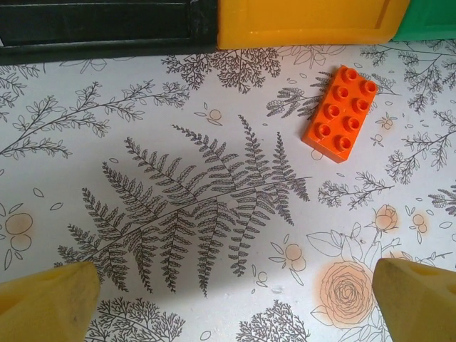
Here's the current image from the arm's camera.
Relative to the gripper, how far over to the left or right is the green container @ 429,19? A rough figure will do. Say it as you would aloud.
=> right: five inches
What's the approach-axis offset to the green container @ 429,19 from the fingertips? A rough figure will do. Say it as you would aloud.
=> five inches
